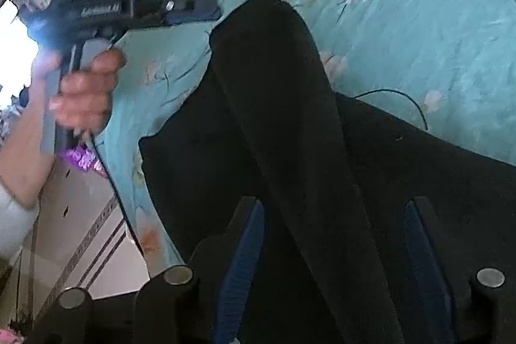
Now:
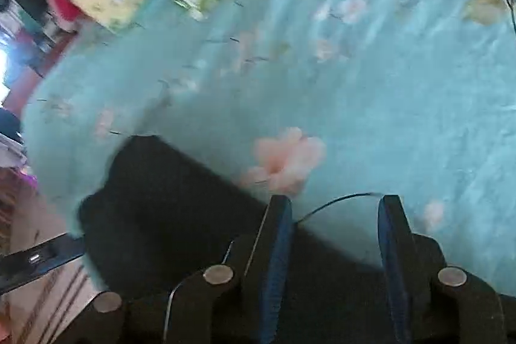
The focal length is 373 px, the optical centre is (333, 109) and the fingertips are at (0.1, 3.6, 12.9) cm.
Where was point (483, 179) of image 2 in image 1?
[473, 72]
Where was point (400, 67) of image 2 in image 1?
[410, 1]
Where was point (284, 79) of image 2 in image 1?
[317, 17]
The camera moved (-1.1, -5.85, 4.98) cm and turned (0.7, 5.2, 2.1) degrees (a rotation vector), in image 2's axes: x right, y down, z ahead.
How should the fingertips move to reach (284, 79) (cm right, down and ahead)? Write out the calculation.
In image 1: (317, 17)
Lens distortion: small
With the camera's turn undone = (317, 17) rotated by (-0.7, -5.2, -2.1) degrees = (280, 22)
Shift in y = 22 - 79 = -57 px
Pixels from centre = 22 - 109 = -87 px
Depth = (focal length × move down - pixels from centre × move ahead) / shift = (373 × (-5.85) - (-87) × 4.98) / (-57) = (-2182.05 - (-433.26)) / (-57) = -1748.79 / (-57) = 30.7 cm
Right of the camera = (x - centre x) × depth / focal length = (284 - 333) × 30.7 / 373 = -4.0 cm
Down from the camera = (y - centre y) × depth / focal length = (79 - 109) × 30.7 / 373 = -2.5 cm
From the fingertips = (right, down, depth) - fingertips = (-4.0, -2.5, 30.7) - (0.1, 3.6, 12.9) = (-4.1, -6.1, 17.8) cm
Is that point where the fingertips would close? no
